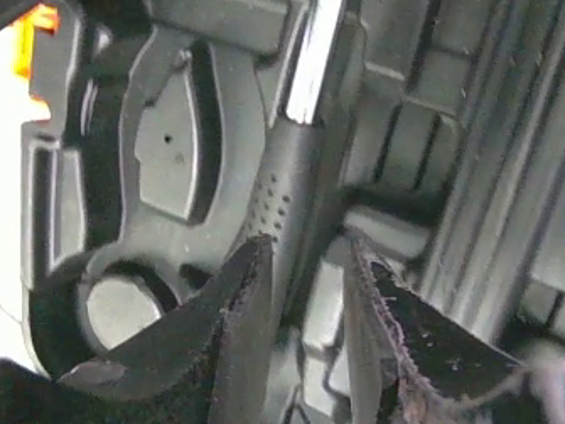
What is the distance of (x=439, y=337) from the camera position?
8.9cm

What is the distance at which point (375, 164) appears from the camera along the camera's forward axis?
0.19 meters

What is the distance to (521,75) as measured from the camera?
15.6 centimetres

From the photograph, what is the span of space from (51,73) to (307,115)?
8.7 centimetres

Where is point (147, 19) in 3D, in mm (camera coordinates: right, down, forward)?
(-44, -63, 214)

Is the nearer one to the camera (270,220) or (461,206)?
(461,206)

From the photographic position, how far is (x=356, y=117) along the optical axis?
0.618ft

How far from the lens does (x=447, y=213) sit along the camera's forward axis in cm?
17.0

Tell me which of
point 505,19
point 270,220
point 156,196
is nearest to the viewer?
point 505,19

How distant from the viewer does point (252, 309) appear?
106 mm

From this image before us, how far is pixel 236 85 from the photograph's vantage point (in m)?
0.21

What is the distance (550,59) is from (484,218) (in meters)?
0.04

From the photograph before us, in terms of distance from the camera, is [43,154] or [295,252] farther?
[43,154]

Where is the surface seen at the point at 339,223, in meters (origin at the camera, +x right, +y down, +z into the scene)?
(0.017, 0.003, 0.196)

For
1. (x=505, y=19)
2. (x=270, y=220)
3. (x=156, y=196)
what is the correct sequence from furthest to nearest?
1. (x=156, y=196)
2. (x=270, y=220)
3. (x=505, y=19)

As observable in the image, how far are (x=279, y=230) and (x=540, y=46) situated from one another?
3.45 inches

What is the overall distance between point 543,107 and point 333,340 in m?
0.09

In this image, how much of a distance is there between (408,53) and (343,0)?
2.2cm

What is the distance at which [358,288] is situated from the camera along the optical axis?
11.2 centimetres

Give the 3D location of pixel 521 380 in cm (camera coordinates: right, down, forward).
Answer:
(1.2, 0.9, 3.4)

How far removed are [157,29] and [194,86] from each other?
0.077 ft

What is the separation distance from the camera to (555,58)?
0.500 ft
